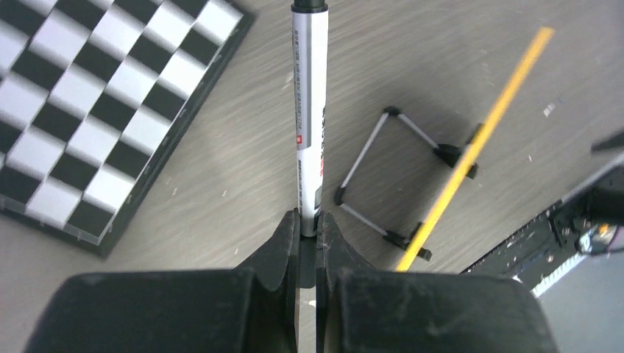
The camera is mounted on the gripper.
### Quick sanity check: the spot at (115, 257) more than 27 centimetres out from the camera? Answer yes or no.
Yes.

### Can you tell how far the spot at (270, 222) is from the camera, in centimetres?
The distance from the camera to the spot at (270, 222) is 40.1 centimetres.

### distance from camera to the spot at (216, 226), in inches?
The spot at (216, 226) has a depth from the camera of 15.0 inches.

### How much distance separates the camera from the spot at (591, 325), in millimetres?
Measured from the camera, the spot at (591, 325) is 595 millimetres away.

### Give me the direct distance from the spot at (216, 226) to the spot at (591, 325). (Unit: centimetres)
The distance of the spot at (216, 226) from the spot at (591, 325) is about 71.2 centimetres.

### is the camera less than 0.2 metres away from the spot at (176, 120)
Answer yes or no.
No.

